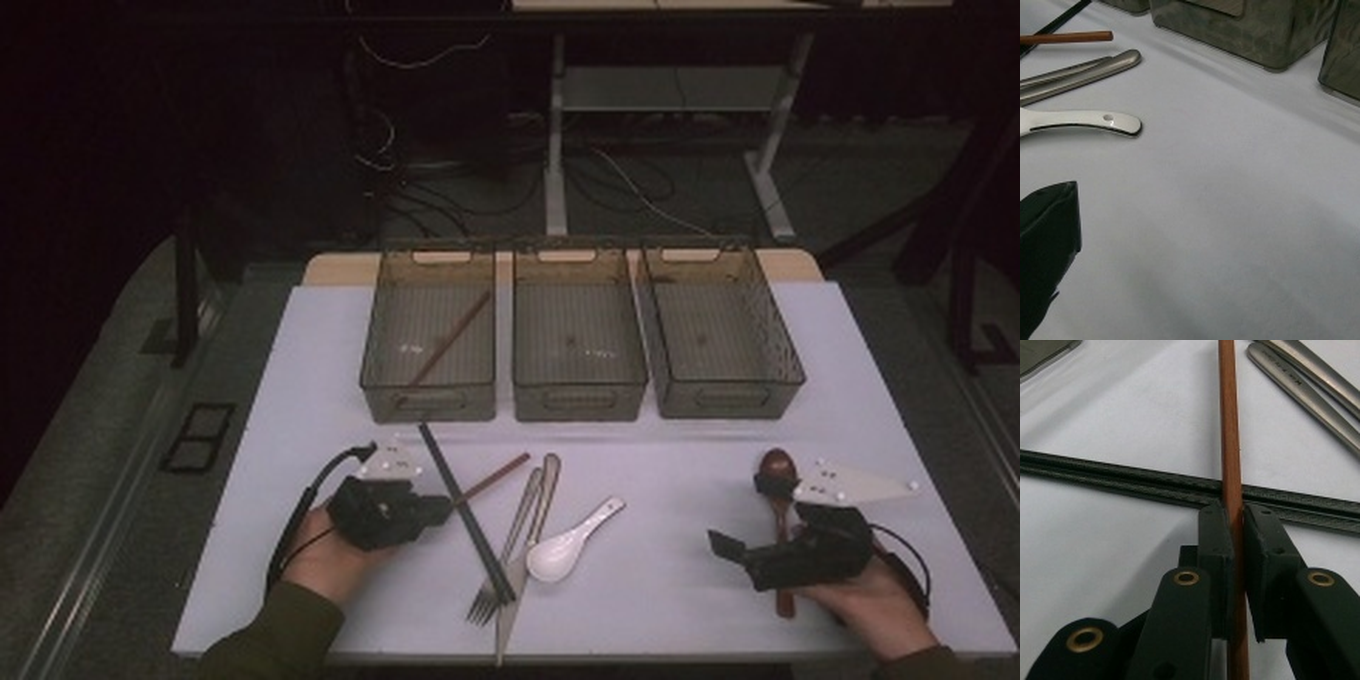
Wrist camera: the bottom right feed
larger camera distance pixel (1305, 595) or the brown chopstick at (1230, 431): the brown chopstick at (1230, 431)
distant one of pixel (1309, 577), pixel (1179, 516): pixel (1179, 516)
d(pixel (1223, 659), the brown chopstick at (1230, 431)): 8 centimetres
